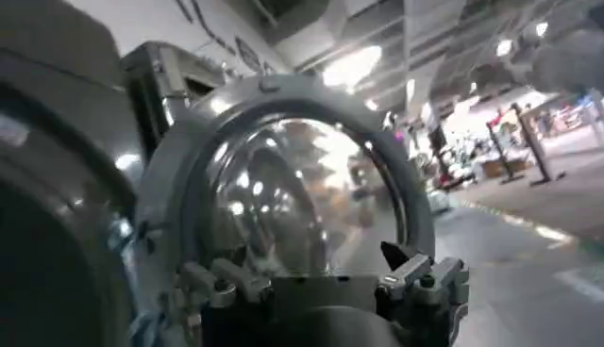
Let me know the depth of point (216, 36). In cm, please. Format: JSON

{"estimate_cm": 319}

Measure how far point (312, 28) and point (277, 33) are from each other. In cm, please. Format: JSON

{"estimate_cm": 57}

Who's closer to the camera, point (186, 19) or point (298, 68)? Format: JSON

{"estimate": "point (186, 19)"}

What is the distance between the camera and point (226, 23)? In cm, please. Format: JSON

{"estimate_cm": 362}

